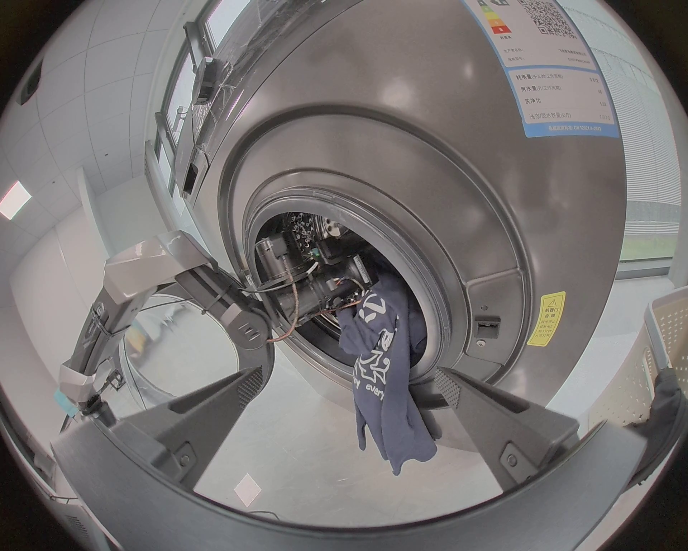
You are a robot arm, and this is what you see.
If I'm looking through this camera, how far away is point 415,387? Approx. 0.247 m.
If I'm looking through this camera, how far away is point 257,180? Approx. 0.187 m.
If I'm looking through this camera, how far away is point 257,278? Approx. 0.323 m.
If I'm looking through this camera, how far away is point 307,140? Approx. 0.128 m.
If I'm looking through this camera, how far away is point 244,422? Approx. 0.589 m.
